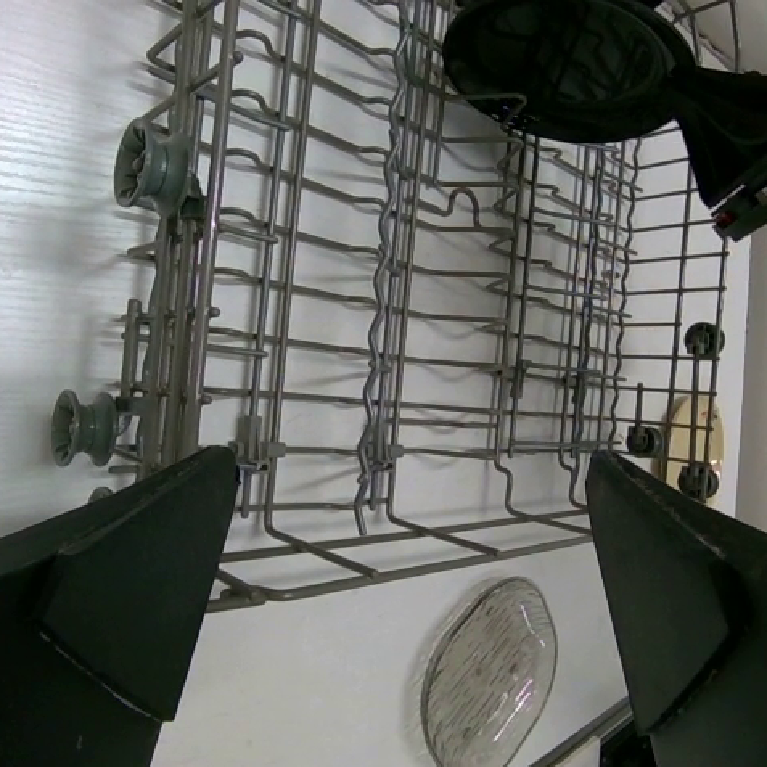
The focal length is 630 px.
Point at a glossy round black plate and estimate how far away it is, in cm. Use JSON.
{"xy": [568, 71], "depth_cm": 36.4}
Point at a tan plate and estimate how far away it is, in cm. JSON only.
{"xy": [684, 446], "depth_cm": 57.5}
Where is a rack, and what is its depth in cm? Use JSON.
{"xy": [412, 304], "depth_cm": 40.3}
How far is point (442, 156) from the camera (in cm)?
41.2
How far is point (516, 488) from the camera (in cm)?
49.2
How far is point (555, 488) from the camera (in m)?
0.530
